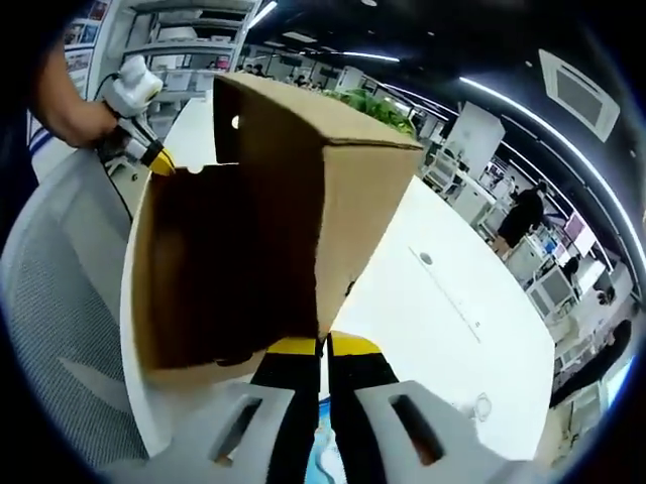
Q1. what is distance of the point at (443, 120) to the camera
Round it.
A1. ~4.53 meters

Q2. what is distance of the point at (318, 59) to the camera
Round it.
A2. ~4.99 meters

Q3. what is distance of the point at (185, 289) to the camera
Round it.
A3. ~0.23 meters

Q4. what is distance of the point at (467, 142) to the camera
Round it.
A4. ~4.08 meters

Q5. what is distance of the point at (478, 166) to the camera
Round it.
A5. ~4.07 meters

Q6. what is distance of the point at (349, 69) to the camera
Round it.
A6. ~5.15 meters

